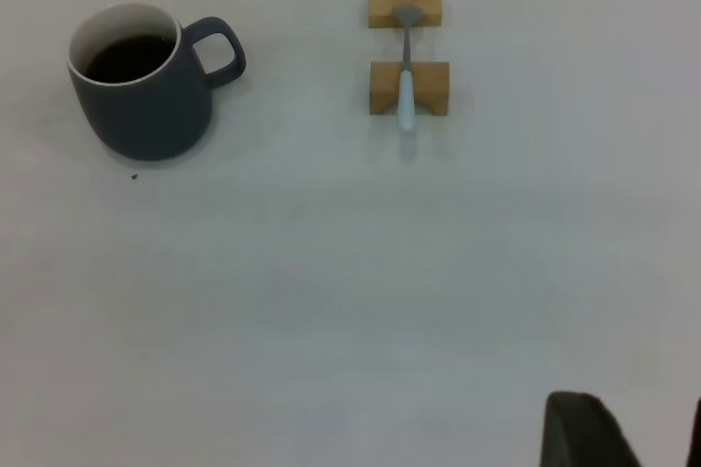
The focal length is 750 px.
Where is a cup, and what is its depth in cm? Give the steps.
Position in the image: (144, 97)
Edge pixels: (139, 159), (165, 12)
Apparent size = sqrt((165 - 139)**2 + (159 - 12)**2) = 149 px
Physical size ~ 11.1 cm
Distance from the camera = focal length * physical size / apparent size = 750 * 11.1 / 149 = 55.9 cm
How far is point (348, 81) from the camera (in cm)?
61.8
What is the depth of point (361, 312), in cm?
51.5
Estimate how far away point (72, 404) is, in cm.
49.2
